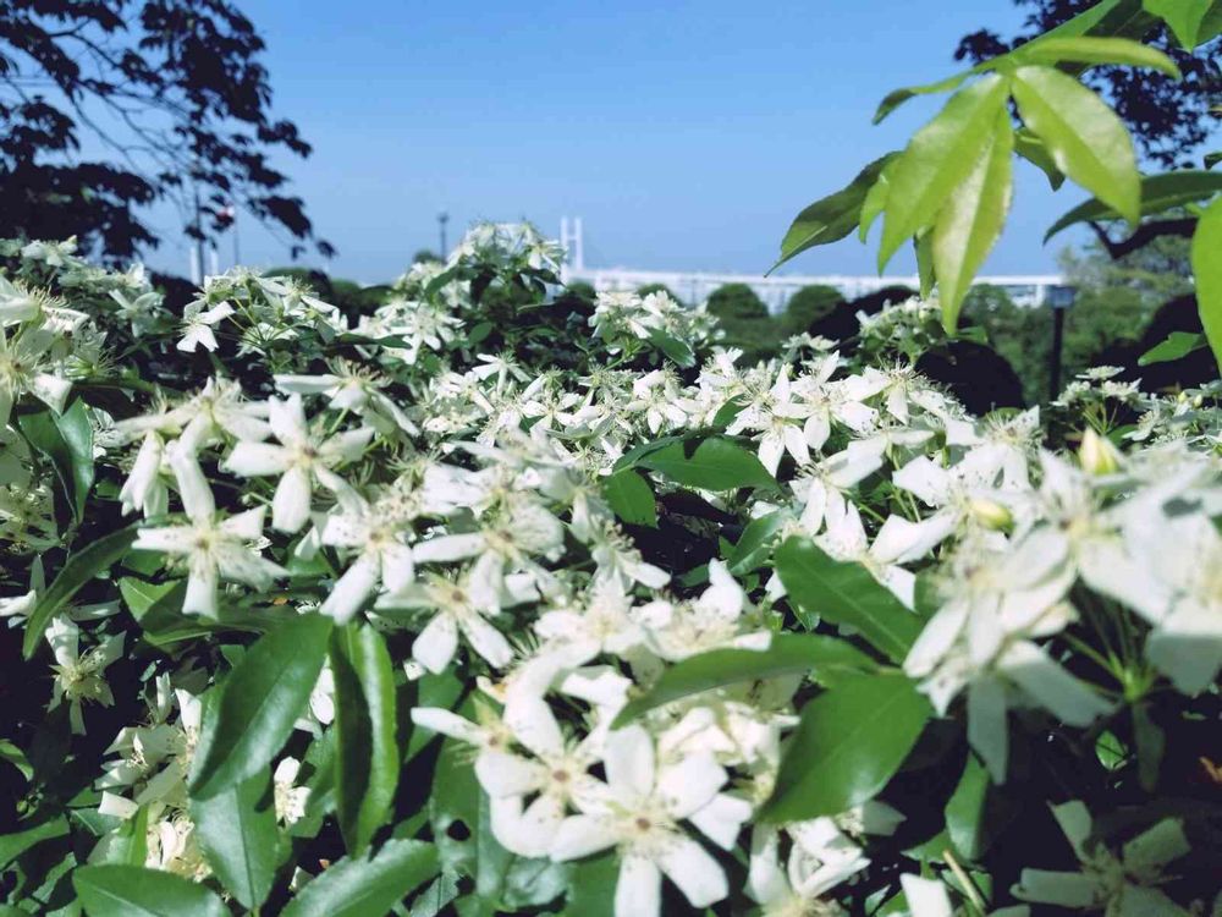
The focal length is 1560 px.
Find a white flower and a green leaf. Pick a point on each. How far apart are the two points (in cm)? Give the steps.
White flower: at (209, 541), depth ≈ 41.1 cm
Green leaf: at (752, 668), depth ≈ 38.2 cm
Gap in the image plane ≈ 14.3 cm
Depth gap = 41.1 − 38.2 = 2.9 cm
Distance = √(gap in the image plane² + depth gap²) = √(14.3² + 2.9²) = 14.6 cm
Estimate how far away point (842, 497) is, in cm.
43.2
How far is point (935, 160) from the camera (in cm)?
39.5
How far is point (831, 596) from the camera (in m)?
0.399
